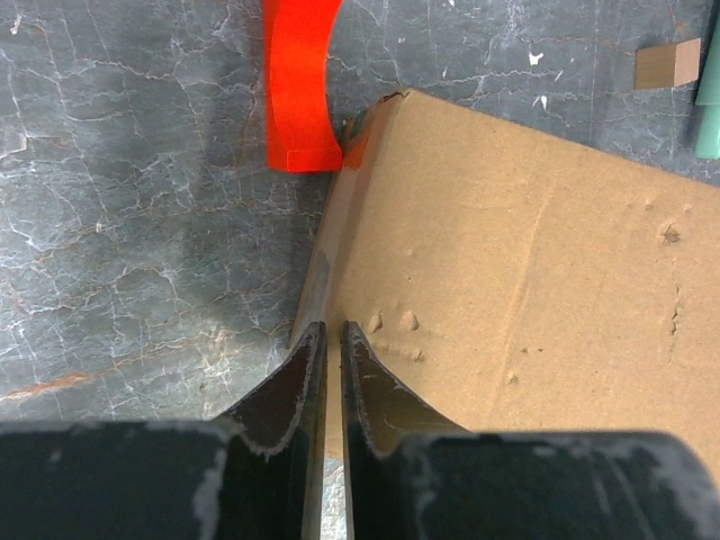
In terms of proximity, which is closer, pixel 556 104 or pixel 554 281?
pixel 554 281

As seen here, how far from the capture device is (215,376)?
0.747 ft

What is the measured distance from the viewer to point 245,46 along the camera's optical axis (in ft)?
0.640

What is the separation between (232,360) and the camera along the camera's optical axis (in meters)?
0.230

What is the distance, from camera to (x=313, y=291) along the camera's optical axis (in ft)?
0.629

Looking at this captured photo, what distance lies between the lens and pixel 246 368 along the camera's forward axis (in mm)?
235

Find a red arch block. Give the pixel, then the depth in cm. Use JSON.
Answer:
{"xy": [302, 79], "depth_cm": 18.9}

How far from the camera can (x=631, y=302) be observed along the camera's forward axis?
161mm

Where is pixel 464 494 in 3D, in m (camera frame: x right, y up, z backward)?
(0.007, -0.015, -0.032)

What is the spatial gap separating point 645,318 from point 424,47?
15.7 cm

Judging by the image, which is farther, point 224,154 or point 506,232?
point 224,154

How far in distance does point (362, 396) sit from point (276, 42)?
5.85 inches

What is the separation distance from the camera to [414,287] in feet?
0.488

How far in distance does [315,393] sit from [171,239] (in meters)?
0.136

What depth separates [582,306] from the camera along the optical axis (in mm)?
159

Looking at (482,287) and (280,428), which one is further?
(482,287)

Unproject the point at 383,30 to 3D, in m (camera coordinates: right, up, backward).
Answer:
(0.010, 0.110, -0.224)

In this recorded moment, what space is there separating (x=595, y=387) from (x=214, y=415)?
16.7 centimetres
